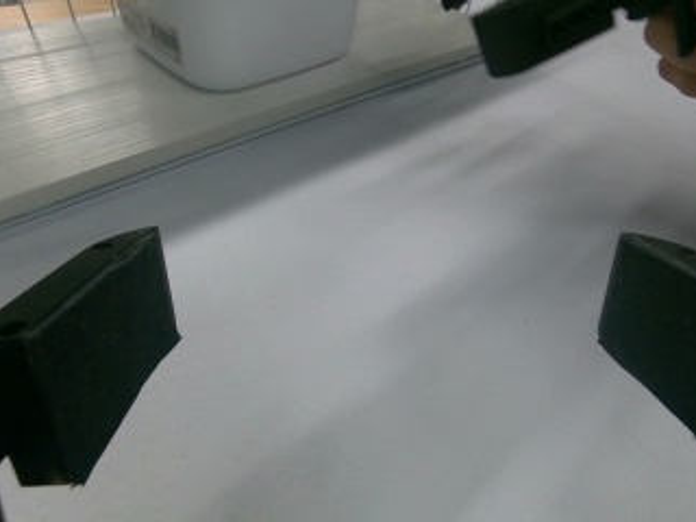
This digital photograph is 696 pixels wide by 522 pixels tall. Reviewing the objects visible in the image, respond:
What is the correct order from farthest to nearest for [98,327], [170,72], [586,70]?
[586,70] → [170,72] → [98,327]

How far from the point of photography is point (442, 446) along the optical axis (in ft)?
0.491

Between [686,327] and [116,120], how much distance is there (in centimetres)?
24.0

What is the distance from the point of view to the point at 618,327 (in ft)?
0.301

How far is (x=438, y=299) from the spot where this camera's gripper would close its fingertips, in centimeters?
8.6

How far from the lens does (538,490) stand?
5.62 inches

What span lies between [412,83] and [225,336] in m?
0.223

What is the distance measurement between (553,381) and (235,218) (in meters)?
0.146

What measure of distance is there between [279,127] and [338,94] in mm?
42

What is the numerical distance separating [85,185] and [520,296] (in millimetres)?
191

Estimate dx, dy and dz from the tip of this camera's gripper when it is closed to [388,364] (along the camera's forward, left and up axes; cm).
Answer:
(5.7, -0.3, -3.5)

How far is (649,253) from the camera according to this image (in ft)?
0.274

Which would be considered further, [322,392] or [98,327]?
[322,392]

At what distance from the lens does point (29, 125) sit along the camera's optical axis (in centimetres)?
22.0

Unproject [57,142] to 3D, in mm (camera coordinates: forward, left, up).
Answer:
(213, 131, 53)

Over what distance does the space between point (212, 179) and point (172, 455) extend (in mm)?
133

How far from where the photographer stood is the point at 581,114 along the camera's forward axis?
1.034 ft

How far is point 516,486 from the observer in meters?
0.143

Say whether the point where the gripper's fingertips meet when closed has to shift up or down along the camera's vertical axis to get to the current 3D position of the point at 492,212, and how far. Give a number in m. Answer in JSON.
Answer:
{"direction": "up", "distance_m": 0.026}

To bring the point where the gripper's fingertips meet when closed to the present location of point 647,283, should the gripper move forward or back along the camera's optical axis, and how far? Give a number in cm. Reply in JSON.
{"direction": "back", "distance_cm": 2.7}

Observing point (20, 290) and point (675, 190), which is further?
point (675, 190)

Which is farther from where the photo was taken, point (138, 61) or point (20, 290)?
point (138, 61)

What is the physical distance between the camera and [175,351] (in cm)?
16.4

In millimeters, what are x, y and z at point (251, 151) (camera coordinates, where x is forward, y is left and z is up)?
(248, 51, 58)

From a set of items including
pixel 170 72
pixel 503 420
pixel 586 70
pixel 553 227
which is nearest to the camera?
pixel 503 420

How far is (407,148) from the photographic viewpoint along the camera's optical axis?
264 millimetres

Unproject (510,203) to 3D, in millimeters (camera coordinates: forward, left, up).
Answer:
(241, -83, 30)
